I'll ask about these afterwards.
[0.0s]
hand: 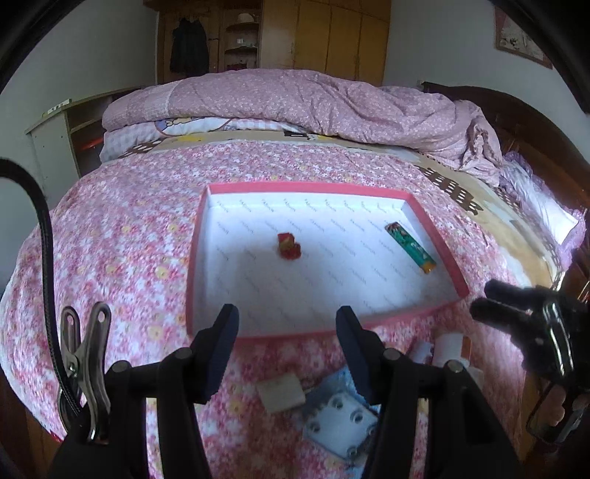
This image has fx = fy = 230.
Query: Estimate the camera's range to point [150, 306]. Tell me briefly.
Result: Roughly 17.8 centimetres from the viewpoint.
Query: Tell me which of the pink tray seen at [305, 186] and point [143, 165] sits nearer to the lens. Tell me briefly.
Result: the pink tray seen at [305, 186]
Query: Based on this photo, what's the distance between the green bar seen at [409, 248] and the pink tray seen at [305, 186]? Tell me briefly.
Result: Close to 14.9 centimetres.
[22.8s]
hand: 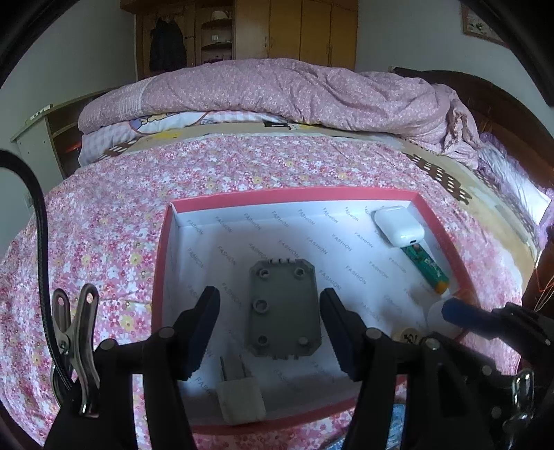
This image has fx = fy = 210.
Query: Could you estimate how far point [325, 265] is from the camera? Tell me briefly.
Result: 17.9 centimetres, roughly.
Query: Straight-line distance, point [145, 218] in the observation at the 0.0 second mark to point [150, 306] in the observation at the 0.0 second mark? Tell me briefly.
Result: roughly 12.4 centimetres
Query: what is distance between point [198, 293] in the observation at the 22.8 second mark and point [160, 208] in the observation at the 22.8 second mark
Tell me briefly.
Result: Around 12.7 centimetres, point to point.
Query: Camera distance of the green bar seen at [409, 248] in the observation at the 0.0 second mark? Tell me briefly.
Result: About 24.7 centimetres.
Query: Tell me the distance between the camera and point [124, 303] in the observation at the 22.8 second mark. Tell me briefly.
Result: Roughly 14.0 centimetres from the viewpoint.
